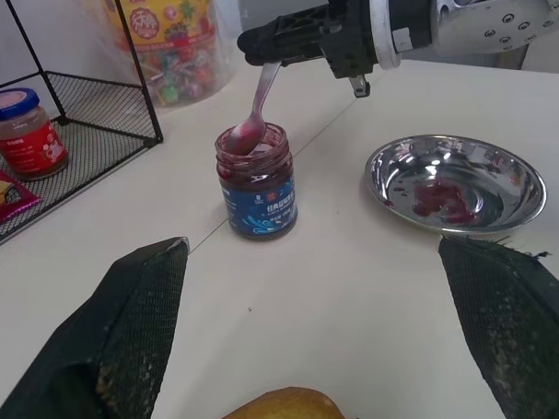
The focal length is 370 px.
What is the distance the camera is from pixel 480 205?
0.30 meters

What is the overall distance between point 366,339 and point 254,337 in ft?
0.23

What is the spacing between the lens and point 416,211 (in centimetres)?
29.9

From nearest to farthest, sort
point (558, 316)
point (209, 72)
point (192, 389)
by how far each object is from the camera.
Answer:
point (558, 316) → point (192, 389) → point (209, 72)

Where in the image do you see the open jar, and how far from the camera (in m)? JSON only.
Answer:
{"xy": [257, 180], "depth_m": 0.254}

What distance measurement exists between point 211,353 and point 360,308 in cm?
9.9

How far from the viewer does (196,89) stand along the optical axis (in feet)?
1.72

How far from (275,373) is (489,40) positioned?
9.19 inches

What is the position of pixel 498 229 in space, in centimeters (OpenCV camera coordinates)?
(15.5, 1.4, 25.3)

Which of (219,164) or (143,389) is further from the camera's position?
(219,164)

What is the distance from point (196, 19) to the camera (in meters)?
0.47

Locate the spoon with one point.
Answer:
(254, 108)

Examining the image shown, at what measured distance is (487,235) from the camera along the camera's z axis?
25.5 cm

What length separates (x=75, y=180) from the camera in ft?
1.28

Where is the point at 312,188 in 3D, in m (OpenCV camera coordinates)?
(0.031, -0.020, 0.344)

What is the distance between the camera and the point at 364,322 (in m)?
0.23

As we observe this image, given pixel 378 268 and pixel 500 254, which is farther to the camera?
pixel 378 268

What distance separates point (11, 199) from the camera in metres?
0.34
